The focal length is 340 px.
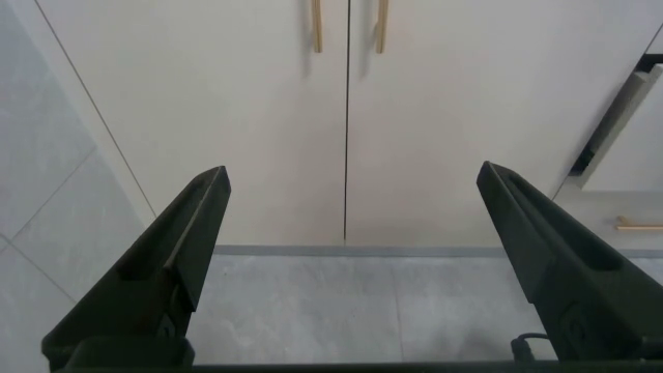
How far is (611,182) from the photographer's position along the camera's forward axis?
0.570 metres

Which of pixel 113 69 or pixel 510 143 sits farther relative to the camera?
pixel 510 143

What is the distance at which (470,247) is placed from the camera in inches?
29.11

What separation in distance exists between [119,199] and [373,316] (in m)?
0.563

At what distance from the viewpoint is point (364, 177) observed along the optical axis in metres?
0.605

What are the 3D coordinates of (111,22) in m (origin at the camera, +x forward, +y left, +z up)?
(0.429, 0.282, 0.218)

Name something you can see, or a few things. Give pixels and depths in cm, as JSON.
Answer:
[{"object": "cabinet doors", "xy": [347, 105], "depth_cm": 50.6}]

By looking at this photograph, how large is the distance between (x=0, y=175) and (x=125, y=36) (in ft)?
0.770

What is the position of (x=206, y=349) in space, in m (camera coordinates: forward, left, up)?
(0.687, 0.253, -0.326)

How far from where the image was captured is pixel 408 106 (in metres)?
0.501

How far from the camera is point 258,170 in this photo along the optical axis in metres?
0.598

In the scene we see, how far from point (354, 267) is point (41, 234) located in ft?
1.961

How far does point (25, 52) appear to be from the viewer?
442 mm

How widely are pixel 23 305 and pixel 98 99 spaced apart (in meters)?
0.306

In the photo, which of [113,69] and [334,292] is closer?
[113,69]

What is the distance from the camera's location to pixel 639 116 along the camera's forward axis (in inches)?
18.43

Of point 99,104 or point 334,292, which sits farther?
point 334,292

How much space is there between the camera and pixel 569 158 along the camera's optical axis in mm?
556
